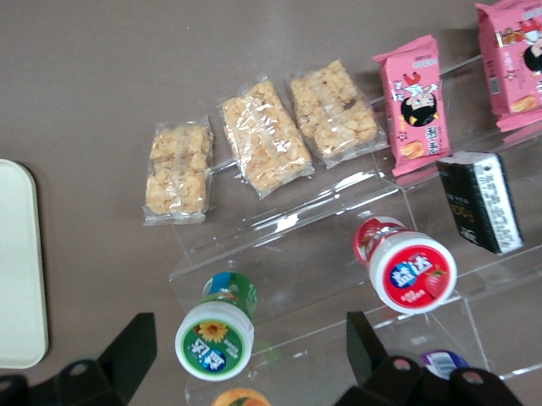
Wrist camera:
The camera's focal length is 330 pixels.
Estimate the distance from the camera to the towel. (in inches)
This photo doesn't show any towel.
